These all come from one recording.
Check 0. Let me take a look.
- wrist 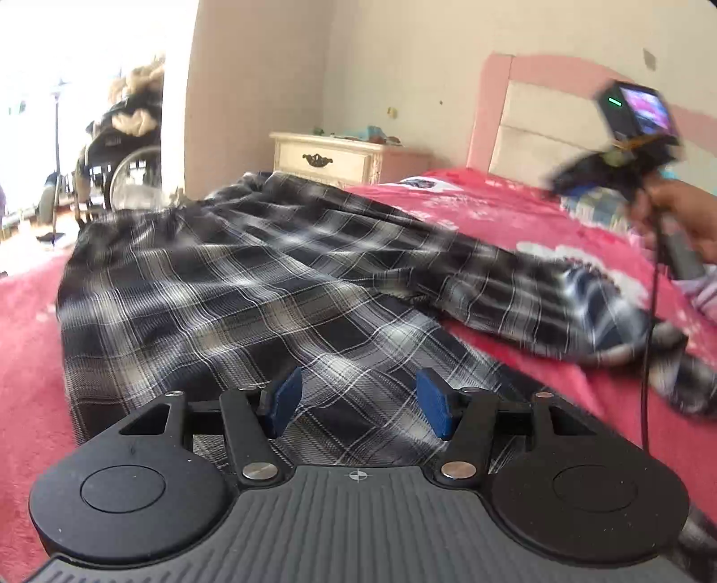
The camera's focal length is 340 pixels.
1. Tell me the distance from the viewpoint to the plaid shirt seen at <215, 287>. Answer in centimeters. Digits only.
23.3
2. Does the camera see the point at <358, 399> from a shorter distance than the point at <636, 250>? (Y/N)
Y
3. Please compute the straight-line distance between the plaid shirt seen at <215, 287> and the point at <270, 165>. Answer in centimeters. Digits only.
135.3
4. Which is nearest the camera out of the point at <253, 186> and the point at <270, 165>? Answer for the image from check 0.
point at <253, 186>
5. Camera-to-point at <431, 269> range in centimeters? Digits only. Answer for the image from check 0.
29.7
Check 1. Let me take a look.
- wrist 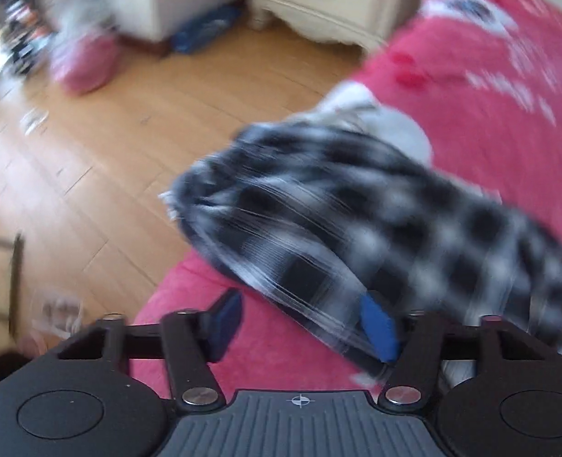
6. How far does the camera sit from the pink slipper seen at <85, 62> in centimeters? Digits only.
91.9
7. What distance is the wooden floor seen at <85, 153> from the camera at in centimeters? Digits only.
89.1
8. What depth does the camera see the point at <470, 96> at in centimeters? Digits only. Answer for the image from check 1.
39.0
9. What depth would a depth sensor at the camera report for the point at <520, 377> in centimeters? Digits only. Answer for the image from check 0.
18.5
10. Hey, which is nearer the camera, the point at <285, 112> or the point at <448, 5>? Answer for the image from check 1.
point at <448, 5>
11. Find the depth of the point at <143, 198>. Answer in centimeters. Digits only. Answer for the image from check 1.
82.9
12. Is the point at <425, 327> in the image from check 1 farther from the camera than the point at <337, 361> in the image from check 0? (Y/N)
N
